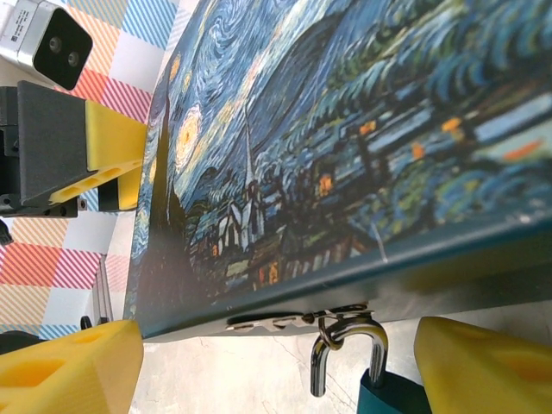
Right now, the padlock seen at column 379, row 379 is 0.030 meters from the gripper tips.
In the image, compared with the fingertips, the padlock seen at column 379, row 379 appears lower.
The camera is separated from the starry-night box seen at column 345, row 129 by 0.050 meters.
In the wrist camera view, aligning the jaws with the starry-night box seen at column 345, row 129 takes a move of 0.009 meters to the right and 0.061 meters up.
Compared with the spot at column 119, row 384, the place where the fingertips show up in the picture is higher.
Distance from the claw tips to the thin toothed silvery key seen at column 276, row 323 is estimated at 0.025 meters.
